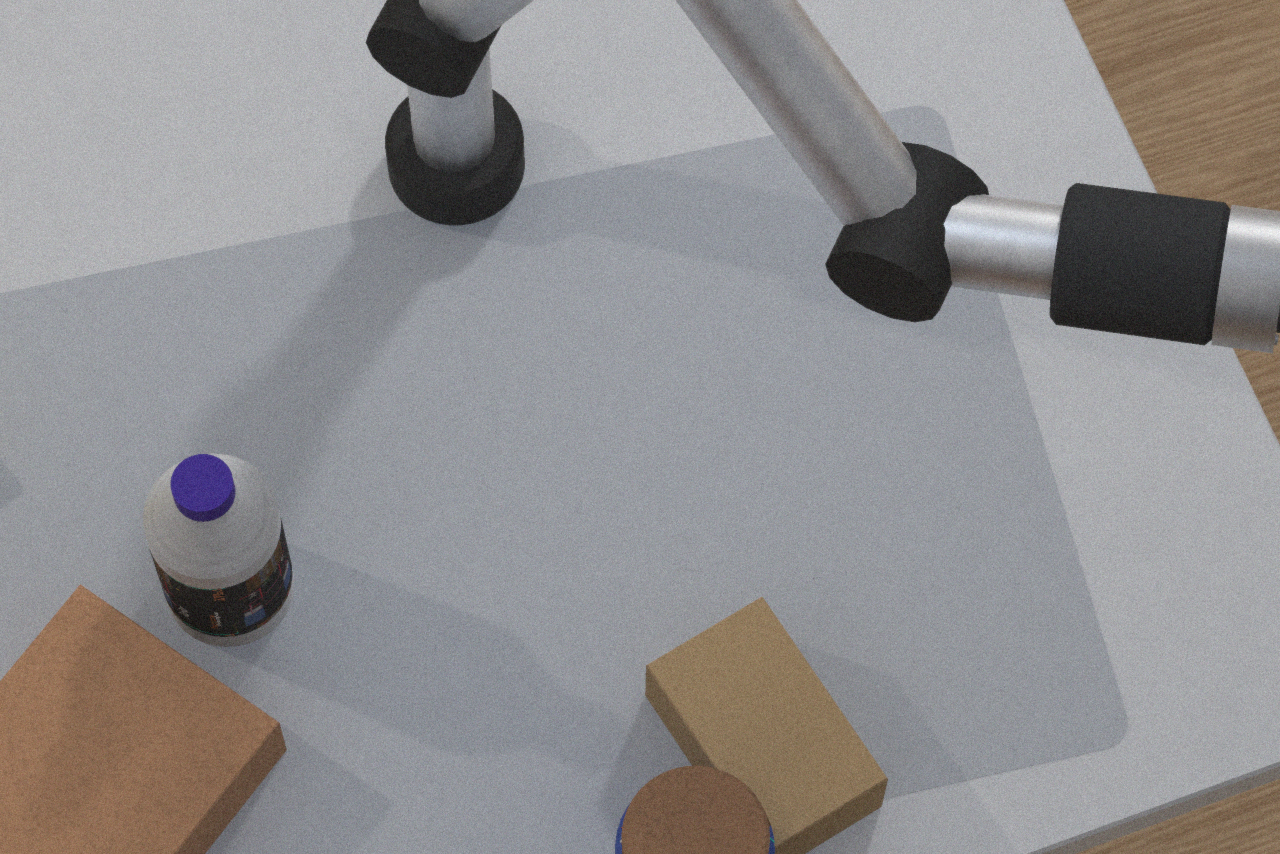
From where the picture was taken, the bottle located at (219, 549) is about 1.72 m away.
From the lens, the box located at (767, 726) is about 1.75 m away.
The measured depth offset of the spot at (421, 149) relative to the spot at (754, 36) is 0.30 m.
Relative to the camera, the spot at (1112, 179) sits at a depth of 1.92 m.
